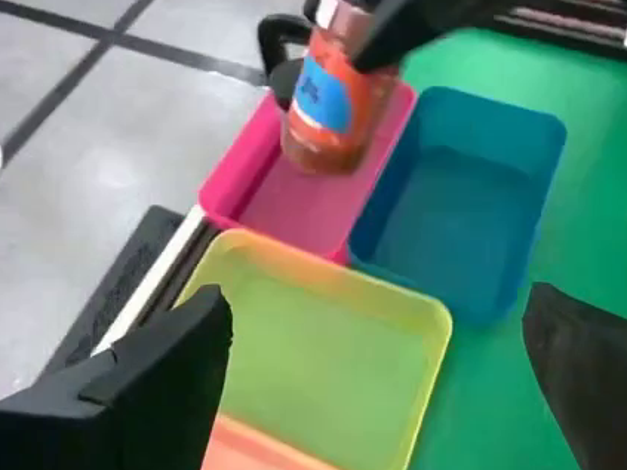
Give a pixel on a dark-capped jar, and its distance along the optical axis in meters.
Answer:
(335,97), 0.214 meters

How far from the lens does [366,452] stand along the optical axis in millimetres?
341

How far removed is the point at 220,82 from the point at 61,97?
1.964ft

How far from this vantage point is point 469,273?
0.398 metres

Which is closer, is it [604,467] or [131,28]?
[604,467]

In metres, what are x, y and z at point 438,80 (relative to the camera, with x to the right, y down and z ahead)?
(0.133, -0.165, 0.504)

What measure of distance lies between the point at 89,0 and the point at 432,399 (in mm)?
2281

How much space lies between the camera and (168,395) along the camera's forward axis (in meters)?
0.075

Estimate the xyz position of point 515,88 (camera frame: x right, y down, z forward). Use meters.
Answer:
(0.210, -0.153, 0.488)

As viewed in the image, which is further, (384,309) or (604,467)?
(384,309)

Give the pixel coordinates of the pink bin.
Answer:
[297, 178]

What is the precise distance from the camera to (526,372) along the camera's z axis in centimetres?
35.8

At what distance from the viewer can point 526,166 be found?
1.409 feet

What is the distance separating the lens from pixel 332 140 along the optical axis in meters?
0.225

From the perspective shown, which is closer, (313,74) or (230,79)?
(313,74)

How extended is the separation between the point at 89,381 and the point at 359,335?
329mm

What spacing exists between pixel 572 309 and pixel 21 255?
5.488 ft

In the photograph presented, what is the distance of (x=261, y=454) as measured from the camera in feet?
1.045

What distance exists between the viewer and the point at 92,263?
143.6cm
